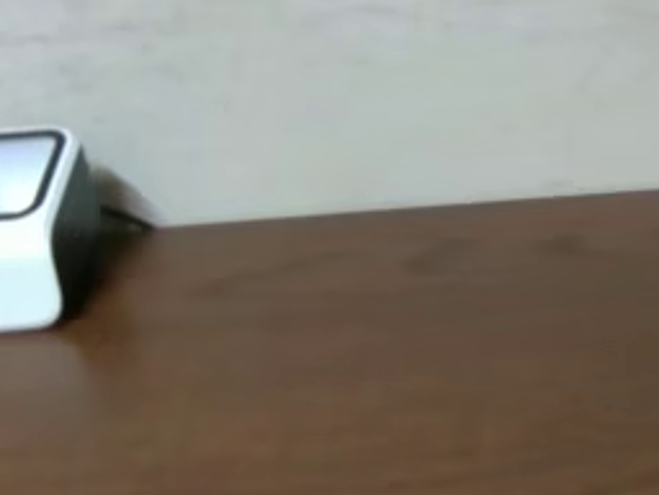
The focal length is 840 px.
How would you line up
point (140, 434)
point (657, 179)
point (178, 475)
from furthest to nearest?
point (657, 179)
point (140, 434)
point (178, 475)

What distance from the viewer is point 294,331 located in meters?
0.47

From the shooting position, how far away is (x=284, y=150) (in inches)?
23.19

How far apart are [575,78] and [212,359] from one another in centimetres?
29.8

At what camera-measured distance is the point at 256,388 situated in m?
0.43

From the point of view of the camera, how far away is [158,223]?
0.62 m

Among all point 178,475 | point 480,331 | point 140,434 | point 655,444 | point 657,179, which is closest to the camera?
point 655,444

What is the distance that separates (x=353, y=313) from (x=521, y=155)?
0.18 metres

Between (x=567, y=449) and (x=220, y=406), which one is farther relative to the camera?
(x=220, y=406)

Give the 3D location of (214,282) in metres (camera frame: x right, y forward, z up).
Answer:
(-0.069, 0.537, -0.023)

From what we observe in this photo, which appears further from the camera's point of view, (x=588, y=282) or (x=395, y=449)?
(x=588, y=282)

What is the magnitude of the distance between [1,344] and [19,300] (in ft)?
0.09

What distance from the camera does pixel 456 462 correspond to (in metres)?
0.35

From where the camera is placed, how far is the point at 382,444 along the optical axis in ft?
1.21

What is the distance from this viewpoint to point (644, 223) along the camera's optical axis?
53.1 centimetres

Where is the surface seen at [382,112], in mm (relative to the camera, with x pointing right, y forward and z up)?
(37, 571, 89)

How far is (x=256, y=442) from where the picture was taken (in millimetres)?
387

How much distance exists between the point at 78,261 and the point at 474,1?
0.960ft

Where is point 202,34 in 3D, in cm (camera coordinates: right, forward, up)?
(-7.7, 56.2, 13.3)

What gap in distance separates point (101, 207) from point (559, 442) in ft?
1.27

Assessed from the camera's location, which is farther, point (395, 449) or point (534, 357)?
point (534, 357)

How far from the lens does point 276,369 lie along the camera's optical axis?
43.8 cm

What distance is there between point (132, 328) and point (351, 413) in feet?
0.54
